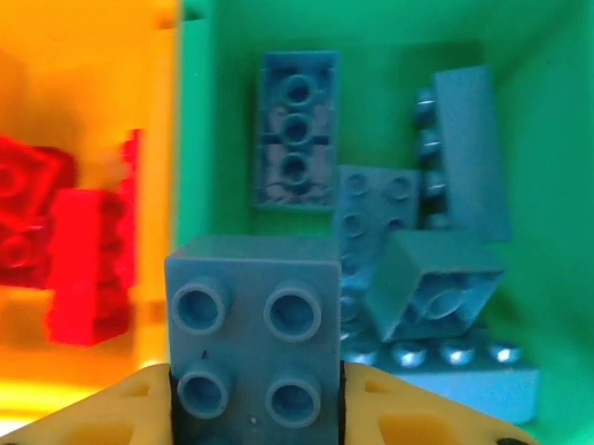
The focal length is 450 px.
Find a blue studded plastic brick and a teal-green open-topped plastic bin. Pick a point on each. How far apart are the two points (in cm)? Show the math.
Blue studded plastic brick: pixel (253, 301), depth ≈ 7.7 cm
Teal-green open-topped plastic bin: pixel (406, 13), depth ≈ 17.1 cm
Offset across the image ≈ 11.1 cm
Depth offset = 17.1 - 7.7 = 9.4 cm
Total distance = sqrt(offset across the image^2 + depth offset^2) = sqrt(11.1^2 + 9.4^2) = 14.5 cm
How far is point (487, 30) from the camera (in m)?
0.168
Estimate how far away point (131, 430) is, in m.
0.069
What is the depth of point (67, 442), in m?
0.065
